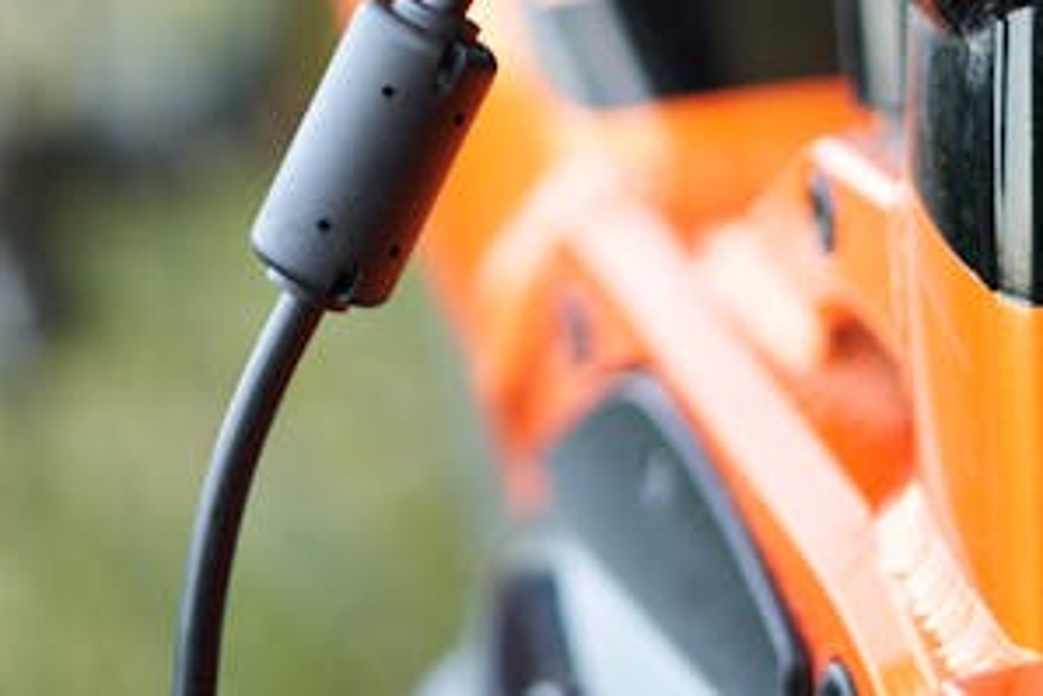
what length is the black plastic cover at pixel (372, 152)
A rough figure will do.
3 centimeters
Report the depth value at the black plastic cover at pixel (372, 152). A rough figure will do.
46 centimeters
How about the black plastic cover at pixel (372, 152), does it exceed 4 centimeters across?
no
